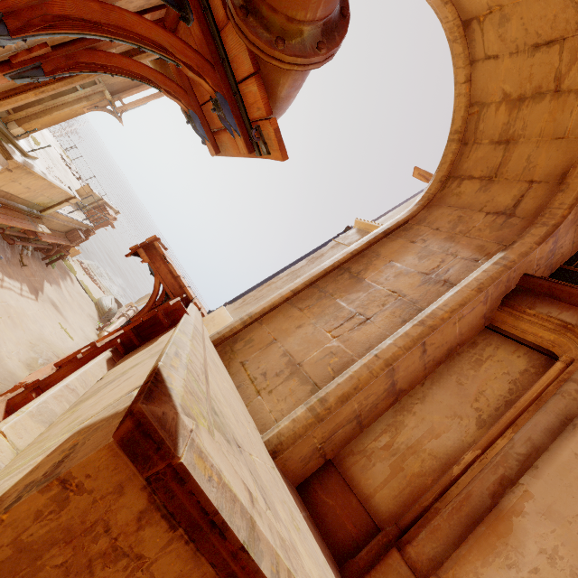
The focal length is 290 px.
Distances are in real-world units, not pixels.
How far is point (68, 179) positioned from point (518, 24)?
23842 mm

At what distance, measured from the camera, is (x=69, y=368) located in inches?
135

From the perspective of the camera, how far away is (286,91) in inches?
82.6

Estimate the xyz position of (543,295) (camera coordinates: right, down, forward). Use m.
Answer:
(3.85, 0.10, 4.38)

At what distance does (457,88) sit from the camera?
6.03 metres

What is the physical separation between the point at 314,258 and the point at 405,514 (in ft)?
16.7

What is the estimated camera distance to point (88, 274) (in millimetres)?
31250

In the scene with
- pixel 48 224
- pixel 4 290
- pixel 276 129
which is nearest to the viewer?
pixel 276 129

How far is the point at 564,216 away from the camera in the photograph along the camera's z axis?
457 centimetres

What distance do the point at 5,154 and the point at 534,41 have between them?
11708mm

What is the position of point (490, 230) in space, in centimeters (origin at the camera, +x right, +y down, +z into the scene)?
(365, -105, 522)

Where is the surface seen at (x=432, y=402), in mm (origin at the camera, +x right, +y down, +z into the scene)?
(2003, 1586, 4043)

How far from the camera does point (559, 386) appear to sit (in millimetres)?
3455

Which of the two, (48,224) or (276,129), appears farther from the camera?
(48,224)

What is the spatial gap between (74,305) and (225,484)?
2154cm

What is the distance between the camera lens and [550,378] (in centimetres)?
359

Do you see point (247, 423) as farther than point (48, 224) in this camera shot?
No

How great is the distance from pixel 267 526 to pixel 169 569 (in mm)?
404

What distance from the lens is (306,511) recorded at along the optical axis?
10.9ft

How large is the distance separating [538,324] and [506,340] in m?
0.46

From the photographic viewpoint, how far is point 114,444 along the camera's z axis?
34.9 inches

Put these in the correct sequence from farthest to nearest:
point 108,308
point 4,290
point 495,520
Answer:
1. point 108,308
2. point 4,290
3. point 495,520

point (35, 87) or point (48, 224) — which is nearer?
point (35, 87)
